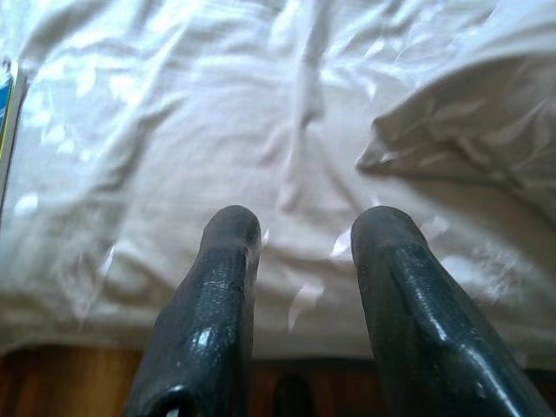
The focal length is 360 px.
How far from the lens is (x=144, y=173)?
286 mm

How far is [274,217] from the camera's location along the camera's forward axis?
0.894 ft

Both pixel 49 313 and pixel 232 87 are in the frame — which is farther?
pixel 232 87

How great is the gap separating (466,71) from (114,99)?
0.285 metres

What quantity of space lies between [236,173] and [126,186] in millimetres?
90

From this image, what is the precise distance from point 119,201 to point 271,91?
6.34 inches

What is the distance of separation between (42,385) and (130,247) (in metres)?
0.774

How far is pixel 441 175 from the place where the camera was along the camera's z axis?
275 millimetres

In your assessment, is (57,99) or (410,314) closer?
(410,314)

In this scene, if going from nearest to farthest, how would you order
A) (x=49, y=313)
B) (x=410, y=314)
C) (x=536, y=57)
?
(x=410, y=314)
(x=536, y=57)
(x=49, y=313)

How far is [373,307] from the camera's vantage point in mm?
83

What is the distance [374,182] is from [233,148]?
0.120 metres

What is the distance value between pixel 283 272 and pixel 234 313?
206 mm

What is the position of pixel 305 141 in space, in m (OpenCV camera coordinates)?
(0.020, -0.057, 0.295)

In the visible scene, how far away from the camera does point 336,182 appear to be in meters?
0.280

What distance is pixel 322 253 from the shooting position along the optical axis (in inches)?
10.36

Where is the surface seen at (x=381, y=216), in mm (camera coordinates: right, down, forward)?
(26, 2, 91)

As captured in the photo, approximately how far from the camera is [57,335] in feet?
0.920

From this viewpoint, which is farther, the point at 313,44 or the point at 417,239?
the point at 313,44

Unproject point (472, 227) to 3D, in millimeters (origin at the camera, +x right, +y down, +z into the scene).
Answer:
(145, 14, 265)

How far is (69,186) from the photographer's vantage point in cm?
27.9

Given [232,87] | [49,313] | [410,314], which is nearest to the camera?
[410,314]

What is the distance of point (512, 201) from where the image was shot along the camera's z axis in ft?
0.874
